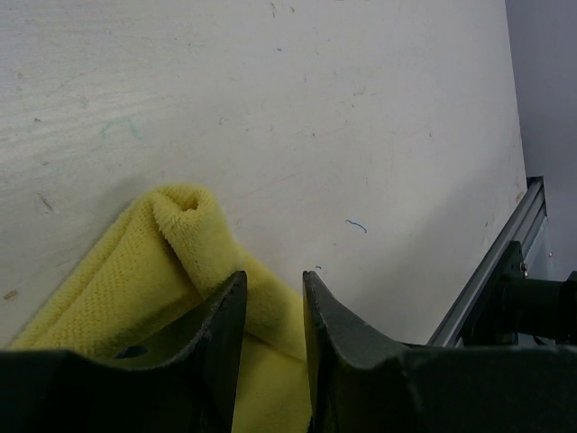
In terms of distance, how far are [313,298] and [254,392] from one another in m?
0.069

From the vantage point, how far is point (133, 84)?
132 millimetres

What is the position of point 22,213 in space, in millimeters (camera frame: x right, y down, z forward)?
(-85, -2, 108)

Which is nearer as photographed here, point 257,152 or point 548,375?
point 548,375

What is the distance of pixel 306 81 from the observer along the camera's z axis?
19.8 centimetres

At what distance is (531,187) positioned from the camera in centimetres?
57.8

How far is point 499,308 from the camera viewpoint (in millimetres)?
389

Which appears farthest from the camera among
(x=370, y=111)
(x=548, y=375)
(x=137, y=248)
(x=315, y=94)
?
(x=370, y=111)

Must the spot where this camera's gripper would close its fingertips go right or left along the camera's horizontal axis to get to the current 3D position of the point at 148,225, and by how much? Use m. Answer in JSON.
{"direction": "left", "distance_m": 0.043}

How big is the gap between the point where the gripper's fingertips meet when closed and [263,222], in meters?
0.037

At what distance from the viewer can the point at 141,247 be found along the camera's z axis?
120 mm

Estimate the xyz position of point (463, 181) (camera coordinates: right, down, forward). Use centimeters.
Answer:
(17.6, -3.9, 36.3)

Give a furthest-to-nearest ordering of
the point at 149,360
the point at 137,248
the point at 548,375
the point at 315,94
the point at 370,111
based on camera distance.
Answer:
the point at 370,111 > the point at 315,94 > the point at 137,248 > the point at 149,360 > the point at 548,375

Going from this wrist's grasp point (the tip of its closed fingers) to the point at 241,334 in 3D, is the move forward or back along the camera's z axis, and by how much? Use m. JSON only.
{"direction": "back", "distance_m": 0.020}

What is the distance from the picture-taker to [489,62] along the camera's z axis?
0.431m

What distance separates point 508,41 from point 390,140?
0.374 metres

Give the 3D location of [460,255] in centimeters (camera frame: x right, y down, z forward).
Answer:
(16.7, 3.7, 35.3)

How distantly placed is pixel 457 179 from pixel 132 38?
315 mm

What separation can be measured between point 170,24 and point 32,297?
0.374ft

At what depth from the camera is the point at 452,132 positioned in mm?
343

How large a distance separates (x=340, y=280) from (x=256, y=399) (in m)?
0.089

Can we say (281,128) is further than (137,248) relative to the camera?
Yes

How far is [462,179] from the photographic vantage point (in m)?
0.359

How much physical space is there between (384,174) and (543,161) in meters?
0.478

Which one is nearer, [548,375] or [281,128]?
[548,375]

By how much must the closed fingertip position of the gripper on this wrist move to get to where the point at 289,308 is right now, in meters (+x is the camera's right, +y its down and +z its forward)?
(0.006, 0.016, 0.011)

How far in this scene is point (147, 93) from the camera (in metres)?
0.136
